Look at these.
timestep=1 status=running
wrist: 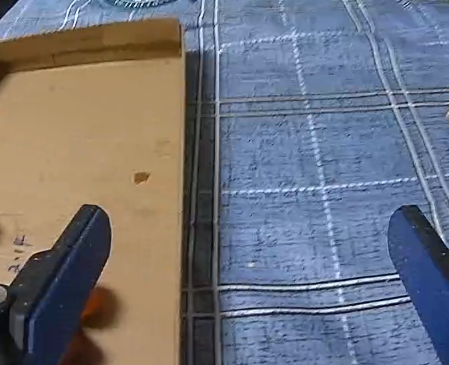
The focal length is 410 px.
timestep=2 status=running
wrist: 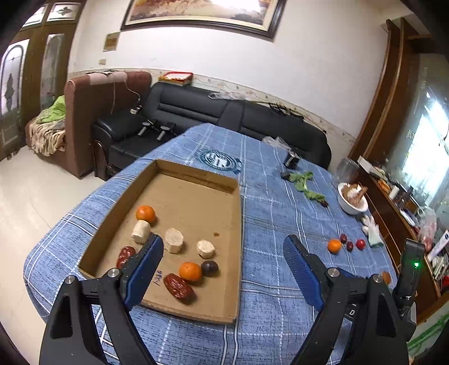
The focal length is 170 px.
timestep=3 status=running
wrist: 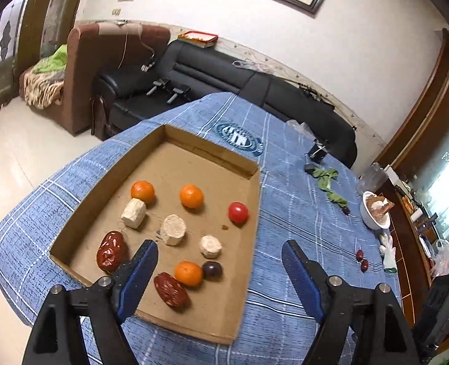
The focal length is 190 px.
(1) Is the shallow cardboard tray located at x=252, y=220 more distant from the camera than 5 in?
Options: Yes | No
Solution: Yes
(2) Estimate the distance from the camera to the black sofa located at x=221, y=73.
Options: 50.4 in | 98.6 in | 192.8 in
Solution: 50.4 in
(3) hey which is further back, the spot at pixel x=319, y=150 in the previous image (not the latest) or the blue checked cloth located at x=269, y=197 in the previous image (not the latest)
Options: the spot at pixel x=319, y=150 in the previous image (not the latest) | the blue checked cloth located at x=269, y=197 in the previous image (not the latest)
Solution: the spot at pixel x=319, y=150 in the previous image (not the latest)
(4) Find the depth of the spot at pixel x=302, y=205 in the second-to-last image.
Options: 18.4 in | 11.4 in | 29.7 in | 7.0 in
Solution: 18.4 in
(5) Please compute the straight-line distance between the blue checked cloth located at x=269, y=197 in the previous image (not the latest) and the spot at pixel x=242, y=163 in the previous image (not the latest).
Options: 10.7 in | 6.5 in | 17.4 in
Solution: 6.5 in
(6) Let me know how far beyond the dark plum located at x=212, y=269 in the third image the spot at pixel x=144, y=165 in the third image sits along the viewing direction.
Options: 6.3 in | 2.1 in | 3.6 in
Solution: 3.6 in
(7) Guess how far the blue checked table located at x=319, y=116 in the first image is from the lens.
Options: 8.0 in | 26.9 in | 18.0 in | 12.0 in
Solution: 12.0 in
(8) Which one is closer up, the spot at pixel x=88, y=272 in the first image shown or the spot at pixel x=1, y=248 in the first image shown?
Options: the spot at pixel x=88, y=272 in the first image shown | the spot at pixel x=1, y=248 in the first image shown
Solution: the spot at pixel x=88, y=272 in the first image shown
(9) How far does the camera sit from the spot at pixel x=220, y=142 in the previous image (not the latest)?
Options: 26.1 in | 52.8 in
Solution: 26.1 in
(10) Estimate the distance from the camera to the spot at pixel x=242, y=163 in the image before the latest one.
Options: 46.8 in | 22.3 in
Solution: 22.3 in
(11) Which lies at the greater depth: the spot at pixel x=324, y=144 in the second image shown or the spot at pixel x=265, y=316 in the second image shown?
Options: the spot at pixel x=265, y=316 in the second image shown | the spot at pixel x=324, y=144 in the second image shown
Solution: the spot at pixel x=324, y=144 in the second image shown
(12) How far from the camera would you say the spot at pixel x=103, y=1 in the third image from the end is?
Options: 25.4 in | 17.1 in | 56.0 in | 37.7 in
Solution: 17.1 in
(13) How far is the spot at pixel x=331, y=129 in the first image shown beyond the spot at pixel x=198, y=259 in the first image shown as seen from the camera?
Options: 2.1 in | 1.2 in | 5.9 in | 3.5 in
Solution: 2.1 in
